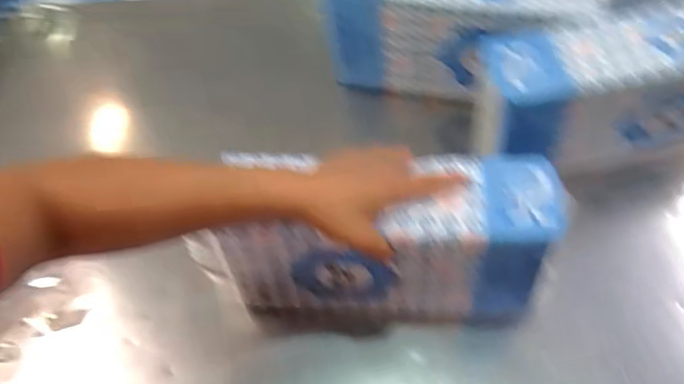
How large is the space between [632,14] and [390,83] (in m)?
0.308

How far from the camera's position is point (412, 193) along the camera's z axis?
0.509 metres

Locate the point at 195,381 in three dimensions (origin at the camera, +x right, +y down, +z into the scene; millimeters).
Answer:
(-154, 201, 612)

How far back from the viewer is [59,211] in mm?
413

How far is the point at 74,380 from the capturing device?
0.633m

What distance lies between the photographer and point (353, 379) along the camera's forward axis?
621 millimetres

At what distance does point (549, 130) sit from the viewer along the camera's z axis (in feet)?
2.088

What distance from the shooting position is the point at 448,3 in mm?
682

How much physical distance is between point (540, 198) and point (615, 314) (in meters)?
0.193

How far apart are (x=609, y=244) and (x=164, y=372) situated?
49.9 cm

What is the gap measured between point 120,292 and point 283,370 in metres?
0.205

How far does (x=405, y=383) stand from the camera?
61.9 cm

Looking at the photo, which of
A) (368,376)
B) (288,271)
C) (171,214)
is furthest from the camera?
(368,376)

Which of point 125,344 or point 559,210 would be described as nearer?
point 559,210

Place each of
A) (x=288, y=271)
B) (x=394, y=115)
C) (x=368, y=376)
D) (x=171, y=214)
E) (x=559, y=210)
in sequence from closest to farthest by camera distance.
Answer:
(x=171, y=214) < (x=559, y=210) < (x=288, y=271) < (x=368, y=376) < (x=394, y=115)

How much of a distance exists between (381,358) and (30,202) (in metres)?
0.383

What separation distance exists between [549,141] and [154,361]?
499 mm

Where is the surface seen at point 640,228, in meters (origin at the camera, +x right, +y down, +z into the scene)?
(0.333, 0.041, 0.626)

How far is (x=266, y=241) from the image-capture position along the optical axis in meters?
0.524

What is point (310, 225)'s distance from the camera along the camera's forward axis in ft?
1.580

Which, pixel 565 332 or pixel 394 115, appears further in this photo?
pixel 394 115

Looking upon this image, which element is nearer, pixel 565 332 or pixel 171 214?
pixel 171 214

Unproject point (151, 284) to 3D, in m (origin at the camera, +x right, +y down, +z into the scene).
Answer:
(-0.213, 0.105, 0.664)
